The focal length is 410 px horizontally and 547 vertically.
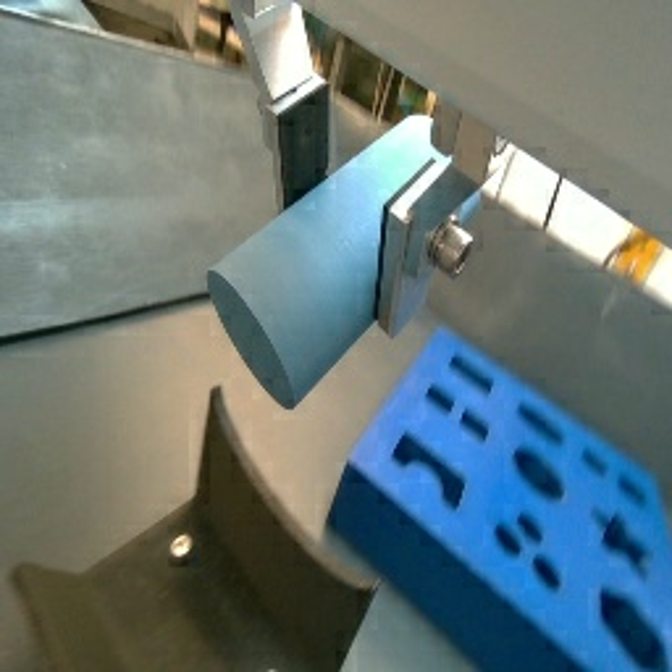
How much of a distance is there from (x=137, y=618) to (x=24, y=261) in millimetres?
232

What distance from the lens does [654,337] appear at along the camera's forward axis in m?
0.462

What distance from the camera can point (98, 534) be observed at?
0.236 m

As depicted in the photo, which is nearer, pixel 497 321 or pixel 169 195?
pixel 169 195

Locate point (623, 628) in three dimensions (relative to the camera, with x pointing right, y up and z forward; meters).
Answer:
(0.197, -0.146, 0.271)

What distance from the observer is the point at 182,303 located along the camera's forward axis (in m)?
0.413

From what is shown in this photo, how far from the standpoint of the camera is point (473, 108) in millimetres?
68

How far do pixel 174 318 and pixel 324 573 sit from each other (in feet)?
0.861

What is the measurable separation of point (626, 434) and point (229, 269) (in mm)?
529

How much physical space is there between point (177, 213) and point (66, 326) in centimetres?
13.8

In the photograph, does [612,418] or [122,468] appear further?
[612,418]

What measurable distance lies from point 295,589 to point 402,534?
0.266 feet

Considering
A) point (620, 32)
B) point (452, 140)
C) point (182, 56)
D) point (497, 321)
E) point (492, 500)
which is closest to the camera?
point (620, 32)

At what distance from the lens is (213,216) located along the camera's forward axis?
1.493 ft

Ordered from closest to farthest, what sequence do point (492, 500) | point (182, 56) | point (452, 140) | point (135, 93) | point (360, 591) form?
point (452, 140) < point (360, 591) < point (492, 500) < point (135, 93) < point (182, 56)

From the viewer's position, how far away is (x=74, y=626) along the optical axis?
0.596 feet

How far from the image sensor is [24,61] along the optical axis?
339 mm

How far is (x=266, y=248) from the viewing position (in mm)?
120

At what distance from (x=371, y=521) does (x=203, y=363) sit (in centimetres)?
18.4

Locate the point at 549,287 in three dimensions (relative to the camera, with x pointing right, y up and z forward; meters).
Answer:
(0.281, 0.046, 0.516)

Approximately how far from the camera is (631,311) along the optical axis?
1.553ft

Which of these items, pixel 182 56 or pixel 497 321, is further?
pixel 497 321

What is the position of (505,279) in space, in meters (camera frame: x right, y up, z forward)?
(0.235, 0.056, 0.542)
